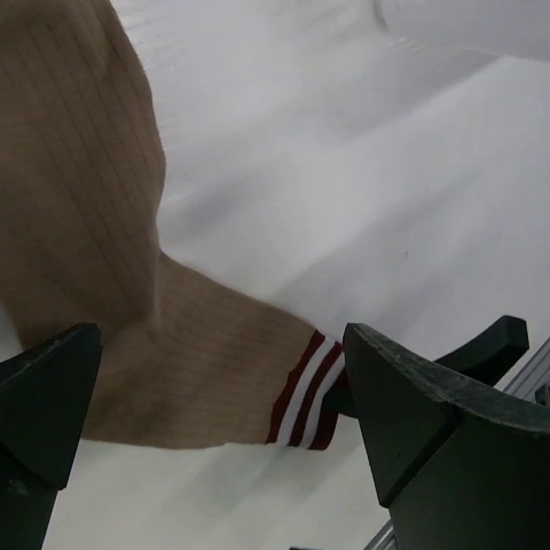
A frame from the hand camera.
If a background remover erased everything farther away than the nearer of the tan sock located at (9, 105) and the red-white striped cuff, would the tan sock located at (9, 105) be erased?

no

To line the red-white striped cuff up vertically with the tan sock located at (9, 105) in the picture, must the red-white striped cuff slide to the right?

no

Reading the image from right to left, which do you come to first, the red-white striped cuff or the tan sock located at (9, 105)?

the red-white striped cuff

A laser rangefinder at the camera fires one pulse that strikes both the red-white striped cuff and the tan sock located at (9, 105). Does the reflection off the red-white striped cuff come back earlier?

no

